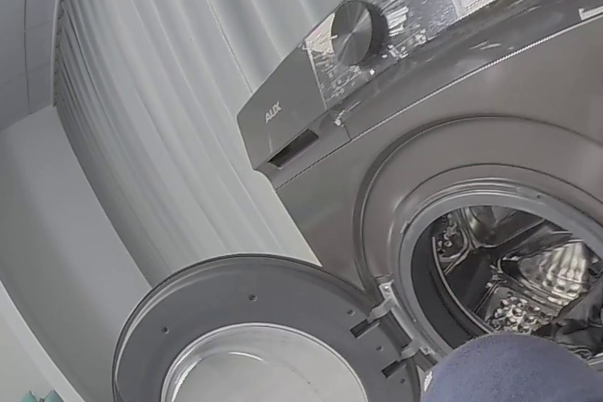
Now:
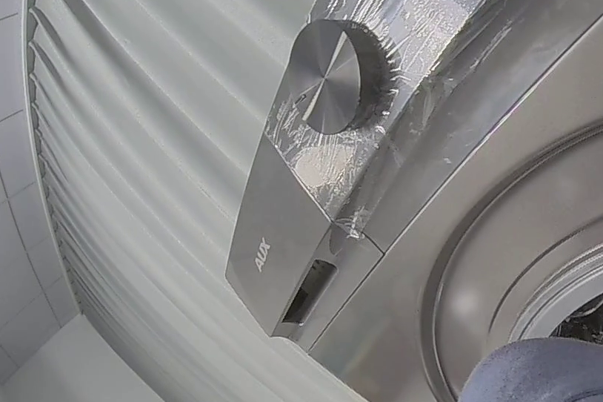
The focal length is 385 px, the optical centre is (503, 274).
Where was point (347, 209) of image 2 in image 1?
[338, 106]
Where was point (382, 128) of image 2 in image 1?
[373, 72]
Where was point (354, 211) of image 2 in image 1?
[342, 109]
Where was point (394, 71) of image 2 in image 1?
[389, 45]
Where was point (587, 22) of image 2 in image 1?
[489, 61]
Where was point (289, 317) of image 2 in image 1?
[273, 160]
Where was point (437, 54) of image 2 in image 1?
[412, 47]
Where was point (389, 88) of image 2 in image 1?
[383, 53]
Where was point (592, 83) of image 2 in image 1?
[483, 92]
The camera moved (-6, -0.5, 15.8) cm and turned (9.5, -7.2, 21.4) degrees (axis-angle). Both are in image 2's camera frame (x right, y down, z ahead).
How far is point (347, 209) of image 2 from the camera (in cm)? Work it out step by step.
Match in image 1: (338, 106)
Lens distortion: too large to triangulate
Estimated depth ≈ 22.7 cm
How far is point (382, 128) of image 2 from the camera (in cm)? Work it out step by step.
Match in image 1: (373, 72)
Lens distortion: too large to triangulate
Estimated depth ≈ 18.6 cm
